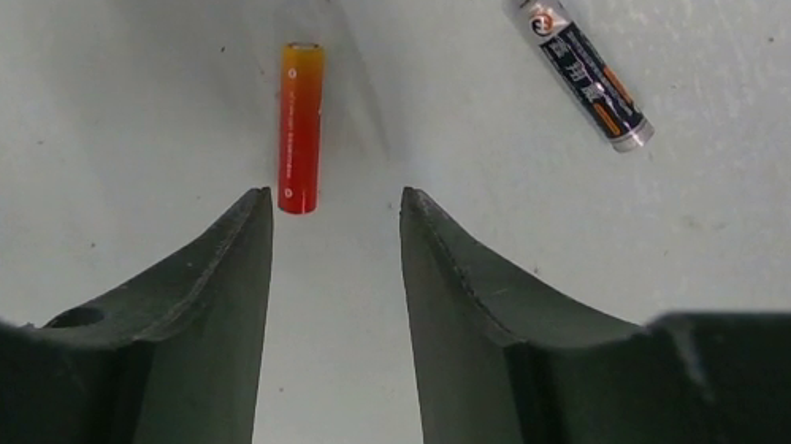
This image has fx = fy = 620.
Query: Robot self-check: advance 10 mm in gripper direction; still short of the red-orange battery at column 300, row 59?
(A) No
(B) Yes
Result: B
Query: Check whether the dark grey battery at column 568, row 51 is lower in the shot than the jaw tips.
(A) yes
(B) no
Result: B
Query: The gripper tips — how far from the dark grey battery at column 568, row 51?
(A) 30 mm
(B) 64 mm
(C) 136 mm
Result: B
